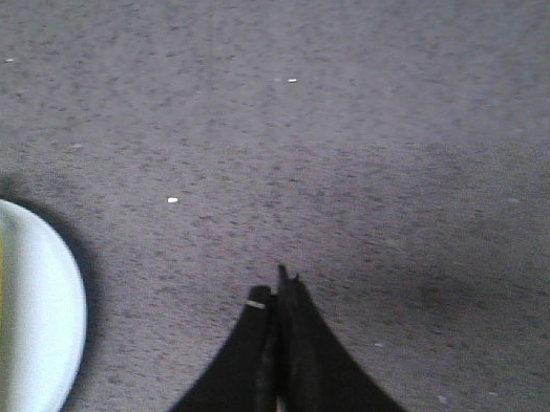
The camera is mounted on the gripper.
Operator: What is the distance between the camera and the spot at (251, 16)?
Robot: Somewhere near 15.7 inches.
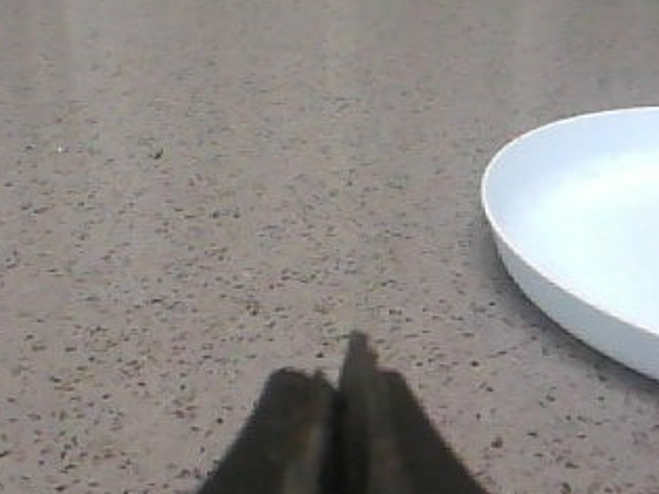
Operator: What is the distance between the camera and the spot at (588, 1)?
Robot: Somewhere near 25.4 inches.
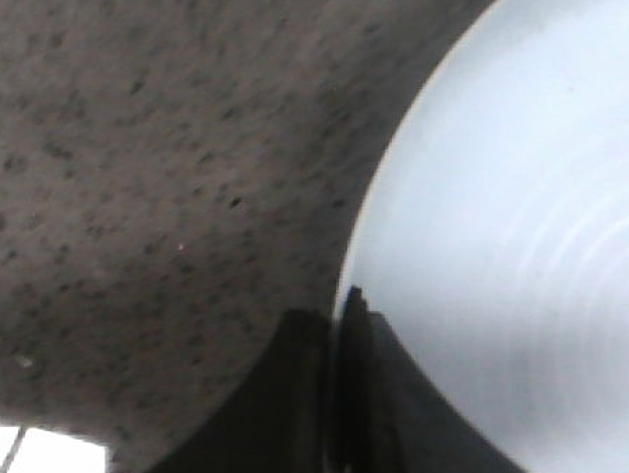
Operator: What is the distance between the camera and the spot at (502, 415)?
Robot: Somewhere near 6.4 inches.
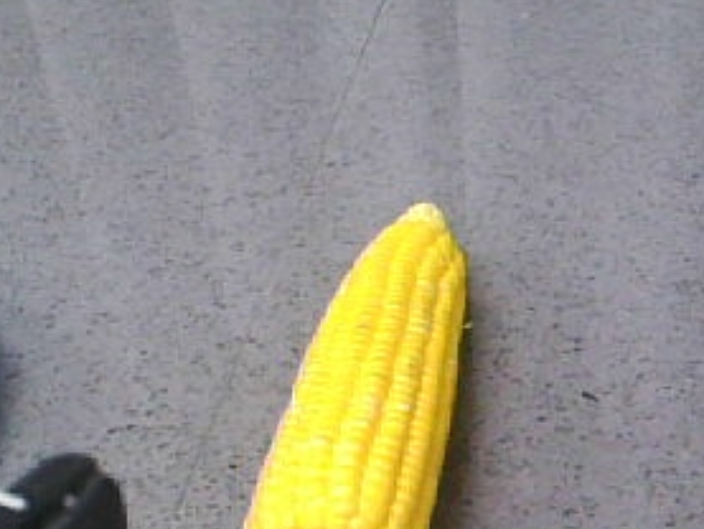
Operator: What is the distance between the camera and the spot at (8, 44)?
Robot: Somewhere near 27.3 inches.
